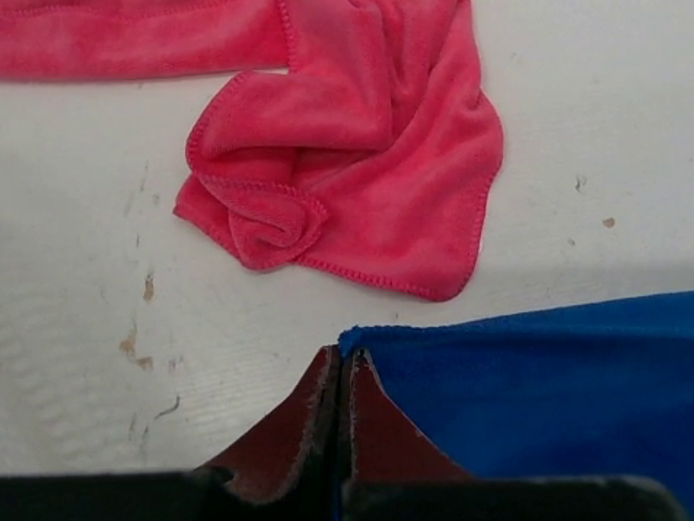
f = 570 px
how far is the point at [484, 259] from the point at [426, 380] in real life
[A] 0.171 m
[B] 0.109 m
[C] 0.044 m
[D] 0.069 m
B
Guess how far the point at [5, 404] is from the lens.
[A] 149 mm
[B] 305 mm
B
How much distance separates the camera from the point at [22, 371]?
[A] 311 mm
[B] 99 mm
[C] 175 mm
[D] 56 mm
A
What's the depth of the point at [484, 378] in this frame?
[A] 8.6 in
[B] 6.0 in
A
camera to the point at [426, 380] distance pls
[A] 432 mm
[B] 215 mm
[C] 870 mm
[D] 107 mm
B
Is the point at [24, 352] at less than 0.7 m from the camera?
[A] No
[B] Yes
B
